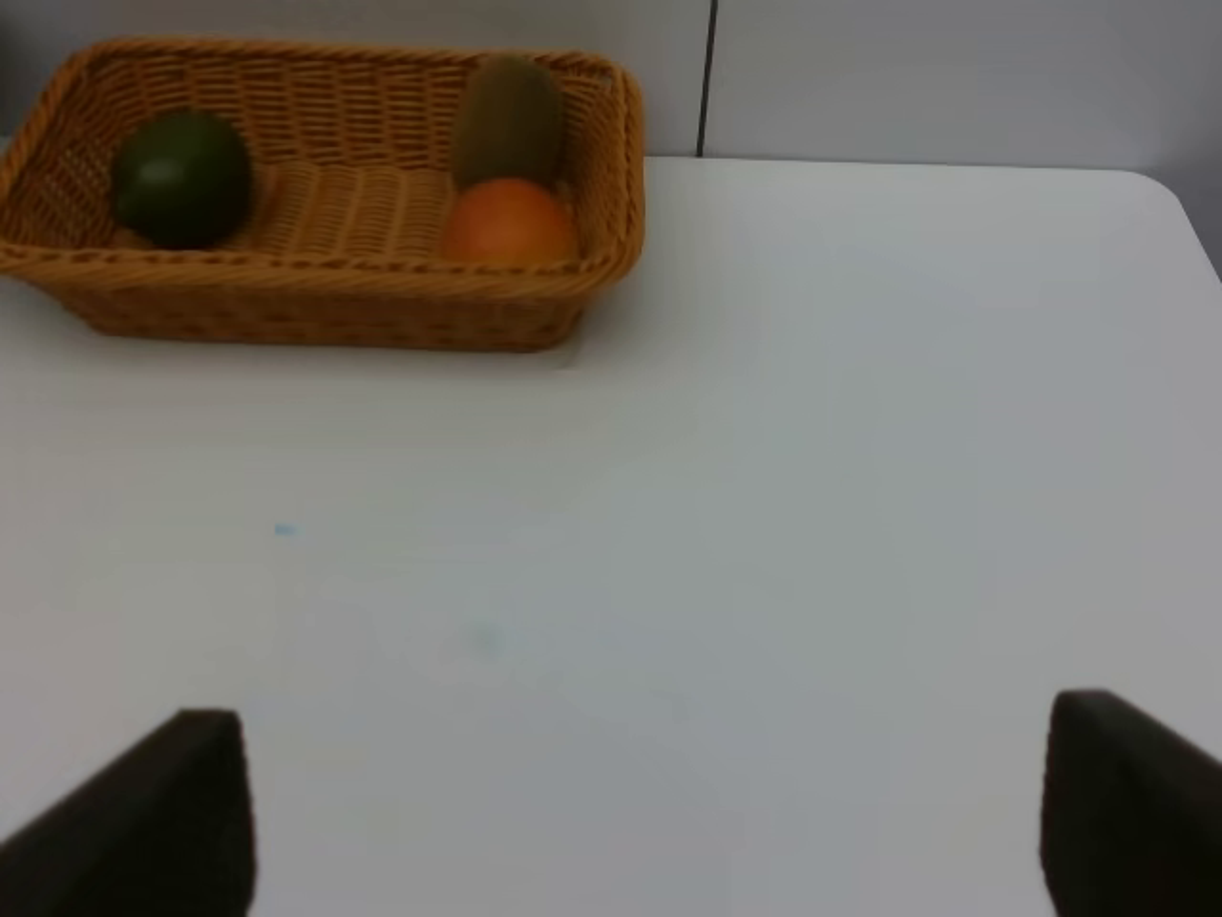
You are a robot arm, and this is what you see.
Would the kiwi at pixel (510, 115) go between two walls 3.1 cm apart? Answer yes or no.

No

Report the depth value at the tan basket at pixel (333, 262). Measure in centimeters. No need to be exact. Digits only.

52

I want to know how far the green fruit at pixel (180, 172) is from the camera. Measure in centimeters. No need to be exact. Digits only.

57

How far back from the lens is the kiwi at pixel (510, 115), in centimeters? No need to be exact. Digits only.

60

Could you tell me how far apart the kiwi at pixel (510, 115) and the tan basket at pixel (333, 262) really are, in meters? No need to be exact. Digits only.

0.14

